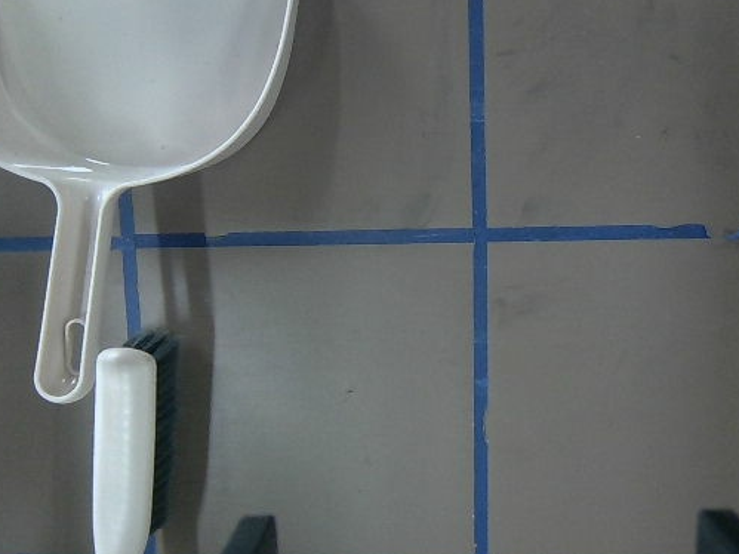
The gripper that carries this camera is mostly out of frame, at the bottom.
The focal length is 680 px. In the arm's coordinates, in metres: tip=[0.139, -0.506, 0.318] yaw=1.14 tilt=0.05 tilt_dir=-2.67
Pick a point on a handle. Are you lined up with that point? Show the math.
Handle: pixel (65, 360)
Where the gripper would land: (470, 335)
Offset right in the image: about -0.245 m
Offset up in the image: about -0.003 m
Image right, in the arm's axes = (cos(yaw), sin(yaw)) = (cos(1.14), sin(1.14)) = (0.418, 0.909)
Image up, in the arm's axes = (-sin(yaw), cos(yaw)) = (-0.909, 0.418)
Move = offset right * image right + offset up * image up = -0.245 * (0.418, 0.909) + (-0.003) * (-0.909, 0.418) = (-0.100, -0.224) m
Goal = tip + move = (0.139, -0.506) + (-0.100, -0.224) = (0.039, -0.730) m
Length of the move = sqrt((-0.100)^2 + (-0.224)^2) = 0.245 m
Lined up (within 0.02 m)? 0.245 >= 0.02, so no
